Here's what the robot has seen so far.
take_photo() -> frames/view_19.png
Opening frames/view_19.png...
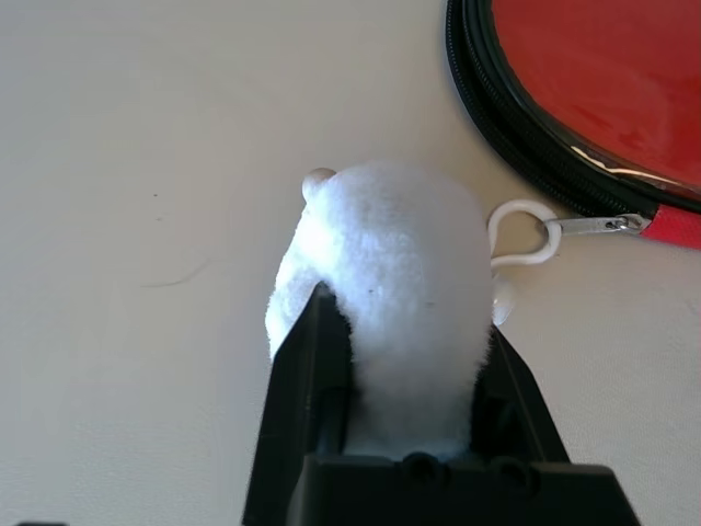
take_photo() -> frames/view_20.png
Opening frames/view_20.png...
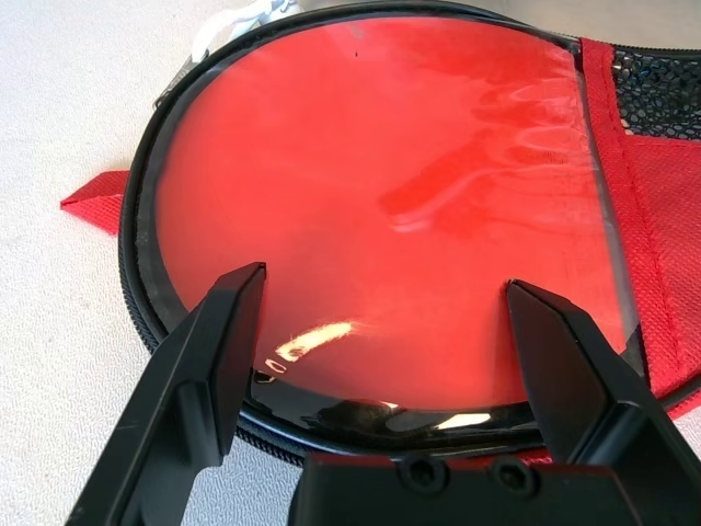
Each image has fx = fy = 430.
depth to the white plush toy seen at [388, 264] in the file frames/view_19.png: 99 millimetres
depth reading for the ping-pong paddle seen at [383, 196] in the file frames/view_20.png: 147 millimetres
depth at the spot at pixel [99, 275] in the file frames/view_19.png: 172 millimetres
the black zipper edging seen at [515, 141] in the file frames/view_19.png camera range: 160 millimetres
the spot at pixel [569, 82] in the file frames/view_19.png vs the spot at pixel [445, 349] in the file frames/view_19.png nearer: The spot at pixel [445, 349] in the file frames/view_19.png
